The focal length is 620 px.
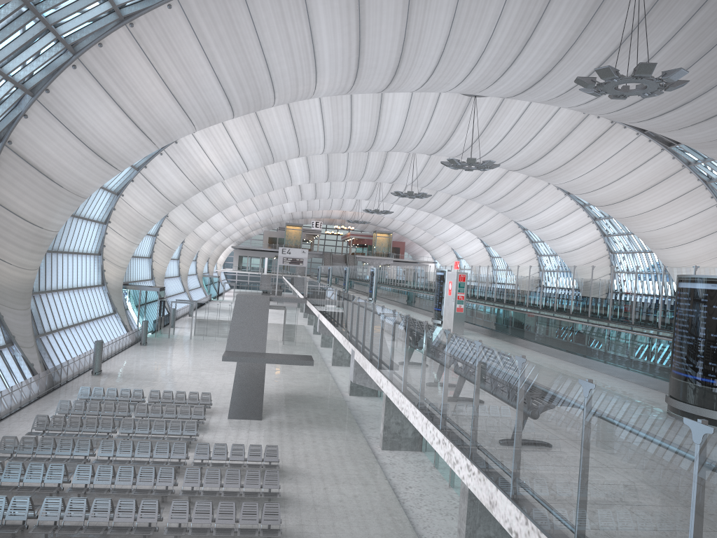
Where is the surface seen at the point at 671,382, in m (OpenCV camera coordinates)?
(4.17, 1.50, 8.25)

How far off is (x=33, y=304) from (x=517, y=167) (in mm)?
37679

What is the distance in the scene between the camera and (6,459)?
18.0m

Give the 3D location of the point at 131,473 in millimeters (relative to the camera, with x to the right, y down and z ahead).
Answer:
(-6102, 5517, 16728)

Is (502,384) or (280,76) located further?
(280,76)

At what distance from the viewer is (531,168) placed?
2022 inches

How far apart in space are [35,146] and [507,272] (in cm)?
1941

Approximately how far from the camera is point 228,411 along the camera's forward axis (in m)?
27.4

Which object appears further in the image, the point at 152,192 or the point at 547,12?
the point at 152,192

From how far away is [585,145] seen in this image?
1831 inches

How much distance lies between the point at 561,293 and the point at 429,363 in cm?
1147

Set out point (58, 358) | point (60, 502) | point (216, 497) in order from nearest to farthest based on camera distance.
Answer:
point (60, 502) → point (216, 497) → point (58, 358)

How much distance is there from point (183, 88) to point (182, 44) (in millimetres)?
2366

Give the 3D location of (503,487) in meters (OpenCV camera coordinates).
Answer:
(1.11, 1.67, 4.75)

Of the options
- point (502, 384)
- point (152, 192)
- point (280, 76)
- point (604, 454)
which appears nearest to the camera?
point (604, 454)

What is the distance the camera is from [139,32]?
23.6m

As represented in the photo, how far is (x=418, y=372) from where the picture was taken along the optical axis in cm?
762

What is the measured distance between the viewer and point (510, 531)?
4592mm

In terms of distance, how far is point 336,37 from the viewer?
2662cm

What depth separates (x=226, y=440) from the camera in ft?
75.2

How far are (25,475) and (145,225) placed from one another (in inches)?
1278

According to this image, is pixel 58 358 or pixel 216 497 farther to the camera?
pixel 58 358

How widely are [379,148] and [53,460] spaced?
37.3 metres
